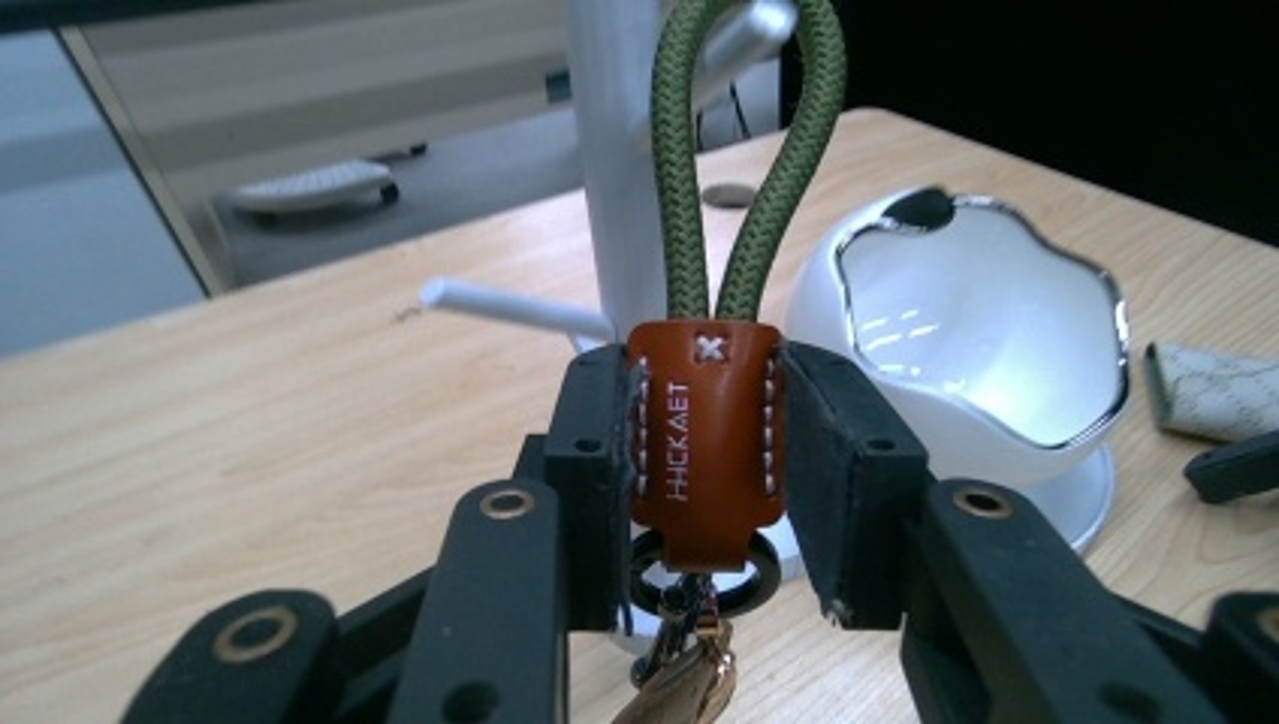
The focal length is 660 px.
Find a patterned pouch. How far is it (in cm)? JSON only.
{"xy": [1217, 390], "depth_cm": 30.6}
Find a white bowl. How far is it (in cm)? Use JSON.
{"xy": [966, 330], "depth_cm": 30.9}
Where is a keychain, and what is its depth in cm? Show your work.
Pixel: (701, 466)
Opposite edges: (627, 351), (777, 365)
Apparent size = sqrt((777 - 627)**2 + (365 - 351)**2) = 151 px
Real size ~ 2.4 cm
Distance from the camera = focal length * real size / apparent size = 660 * 2.4 / 151 = 10.5 cm
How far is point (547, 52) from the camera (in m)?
1.688
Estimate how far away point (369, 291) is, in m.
0.447
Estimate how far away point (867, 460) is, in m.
0.075
